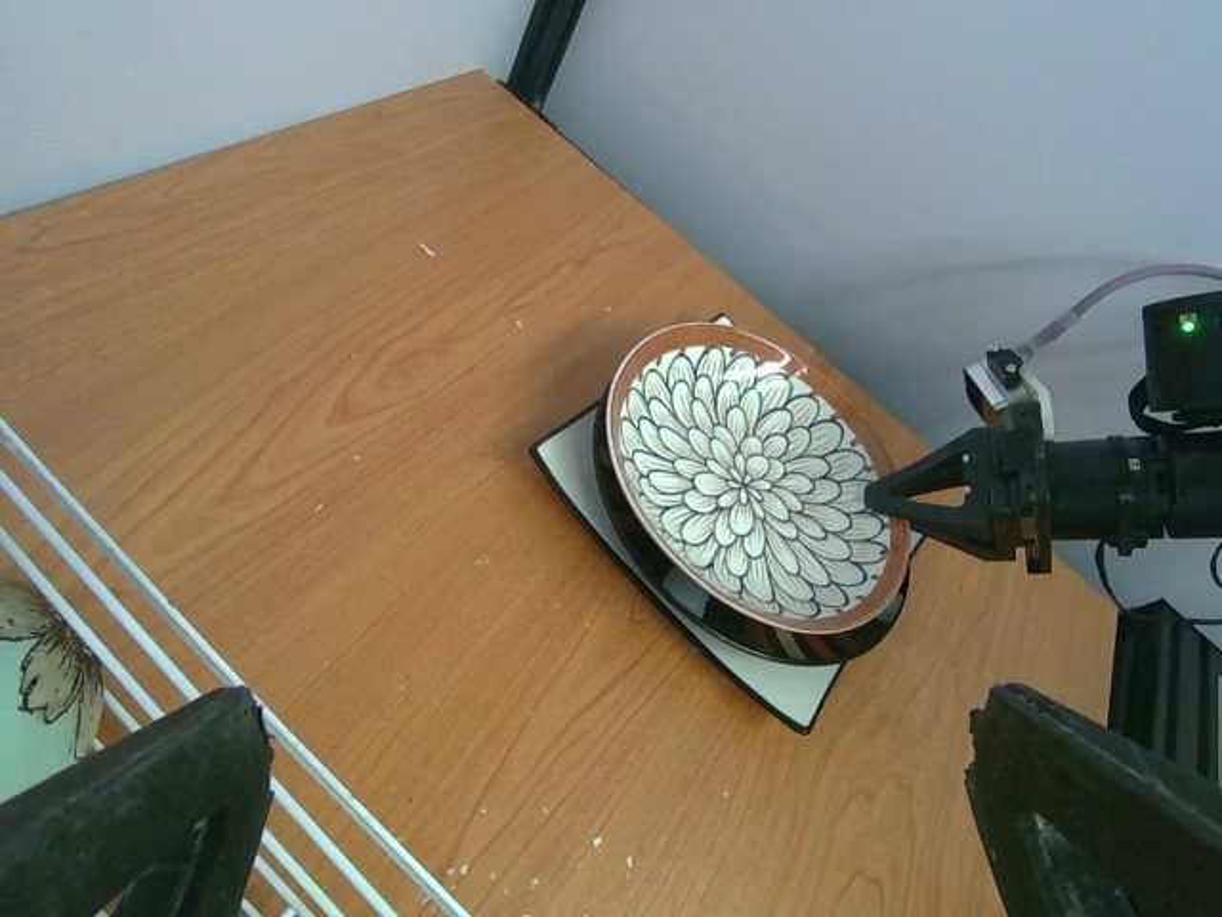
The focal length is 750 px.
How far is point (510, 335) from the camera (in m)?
0.486
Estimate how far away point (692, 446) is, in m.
0.460
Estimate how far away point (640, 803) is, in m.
0.358
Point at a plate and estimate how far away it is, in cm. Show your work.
Pixel: (745, 463)
Edges: (632, 351), (887, 606)
Apparent size = √((887 - 632)² + (606 - 351)²) = 361 px
True size ≈ 20.8 cm
Depth = focal length · true size / apparent size = 750 · 20.8 / 361 = 43.2 cm
